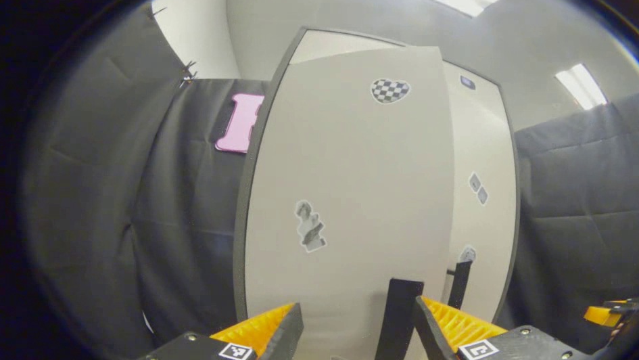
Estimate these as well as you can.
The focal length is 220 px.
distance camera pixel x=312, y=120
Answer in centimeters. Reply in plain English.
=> The camera sees pixel x=312, y=120 at a depth of 17.5 centimeters.
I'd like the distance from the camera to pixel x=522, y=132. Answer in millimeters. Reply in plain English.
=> Measured from the camera, pixel x=522, y=132 is 408 millimeters away.
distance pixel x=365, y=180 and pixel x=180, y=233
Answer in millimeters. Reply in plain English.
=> As the crow flies, pixel x=365, y=180 to pixel x=180, y=233 is 528 millimeters.
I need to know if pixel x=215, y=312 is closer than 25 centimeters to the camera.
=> No
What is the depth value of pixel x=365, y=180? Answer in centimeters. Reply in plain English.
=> Along the camera's viewing axis, pixel x=365, y=180 is 15.1 centimeters out.
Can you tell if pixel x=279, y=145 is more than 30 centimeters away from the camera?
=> No
